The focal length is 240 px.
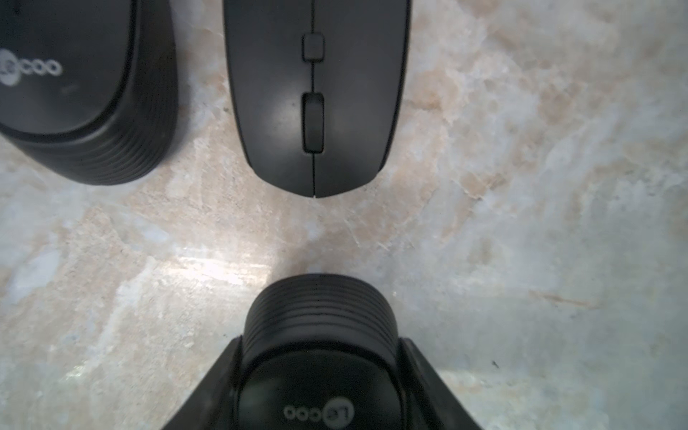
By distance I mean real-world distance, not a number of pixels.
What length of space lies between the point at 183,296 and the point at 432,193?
12.1cm

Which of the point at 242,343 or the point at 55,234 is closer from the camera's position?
the point at 242,343

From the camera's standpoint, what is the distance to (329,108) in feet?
0.26

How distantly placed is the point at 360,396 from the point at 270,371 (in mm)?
27

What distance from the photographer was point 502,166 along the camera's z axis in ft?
0.33

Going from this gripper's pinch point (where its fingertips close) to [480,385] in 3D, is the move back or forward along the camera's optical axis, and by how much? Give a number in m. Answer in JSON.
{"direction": "forward", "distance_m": 0.021}

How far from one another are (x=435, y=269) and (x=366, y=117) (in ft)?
0.23

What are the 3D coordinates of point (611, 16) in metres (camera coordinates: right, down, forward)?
(0.108, -0.071, 0.092)

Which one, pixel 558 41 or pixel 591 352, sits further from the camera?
pixel 591 352

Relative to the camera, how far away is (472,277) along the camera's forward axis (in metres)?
0.11

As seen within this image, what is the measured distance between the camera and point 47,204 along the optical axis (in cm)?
10.9

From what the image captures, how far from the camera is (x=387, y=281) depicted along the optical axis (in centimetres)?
11.0

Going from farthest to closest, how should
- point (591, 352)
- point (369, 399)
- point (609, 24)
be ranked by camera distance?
point (591, 352) → point (609, 24) → point (369, 399)

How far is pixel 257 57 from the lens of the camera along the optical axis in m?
0.08

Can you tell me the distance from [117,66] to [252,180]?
2.10 inches

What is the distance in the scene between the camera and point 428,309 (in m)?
0.11

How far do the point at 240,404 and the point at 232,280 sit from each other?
53mm

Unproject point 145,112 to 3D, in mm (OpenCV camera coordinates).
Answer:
(-65, -34, 86)

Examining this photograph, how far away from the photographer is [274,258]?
10.9 cm

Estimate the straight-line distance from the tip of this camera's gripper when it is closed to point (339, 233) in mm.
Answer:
45

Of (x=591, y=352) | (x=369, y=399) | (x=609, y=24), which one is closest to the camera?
(x=369, y=399)

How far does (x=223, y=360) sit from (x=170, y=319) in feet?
0.20

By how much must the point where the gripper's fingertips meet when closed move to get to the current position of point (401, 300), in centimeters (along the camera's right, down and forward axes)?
(3.3, -1.4, 1.6)

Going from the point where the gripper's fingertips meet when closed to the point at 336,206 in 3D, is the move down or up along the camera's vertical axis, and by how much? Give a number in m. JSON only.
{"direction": "up", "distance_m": 0.054}

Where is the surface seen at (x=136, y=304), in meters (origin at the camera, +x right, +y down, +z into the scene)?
(-0.091, 0.040, 0.115)

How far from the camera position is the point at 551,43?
0.308 ft

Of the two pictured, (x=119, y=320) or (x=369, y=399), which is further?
(x=119, y=320)
